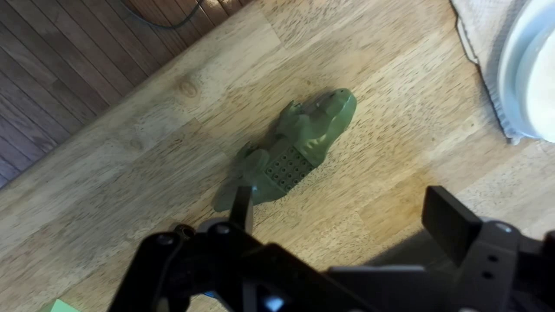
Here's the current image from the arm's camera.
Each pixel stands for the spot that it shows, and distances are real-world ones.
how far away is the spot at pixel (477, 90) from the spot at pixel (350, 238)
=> 20.8 cm
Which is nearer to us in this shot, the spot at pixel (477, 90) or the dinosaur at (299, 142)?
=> the dinosaur at (299, 142)
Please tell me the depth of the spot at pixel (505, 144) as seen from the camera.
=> 36.2 cm
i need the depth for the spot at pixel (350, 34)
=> 27.5 cm
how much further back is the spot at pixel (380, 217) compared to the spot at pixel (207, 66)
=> 10.6 cm
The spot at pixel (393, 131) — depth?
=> 32.4 cm
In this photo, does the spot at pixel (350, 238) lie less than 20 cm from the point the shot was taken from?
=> no
